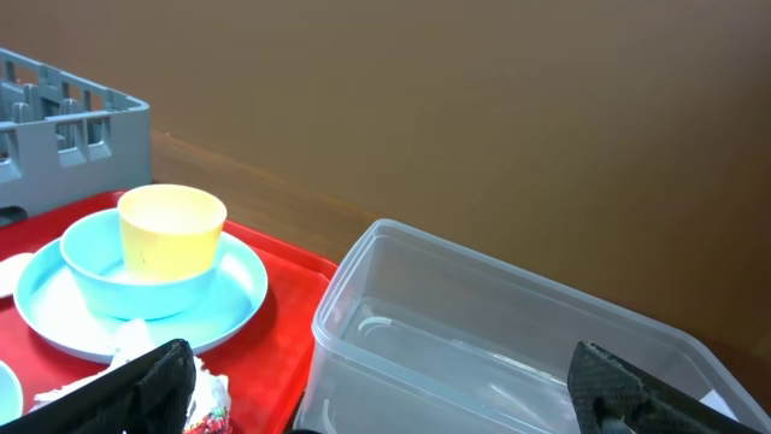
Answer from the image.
Tell me the along-axis distance from the gripper's tips to the plate at x=76, y=329. (Unit: metres) Answer in a sentence.
That'd be 0.147 m.
Could you work out how far sideways the hand must move to line up with the plate at x=76, y=329? (Unit: metres) Tell me briefly.
Maybe 0.222 m to the left.
Where does the cup at x=172, y=215 sit laterally compared with the fingertips? (Unit: metres) Tell me briefly.
Approximately 0.166 m to the left.
how far in front of the tool tip is the cup at x=172, y=215, along the approach
(Unit: metres) Tell me briefly.
0.205 m forward.
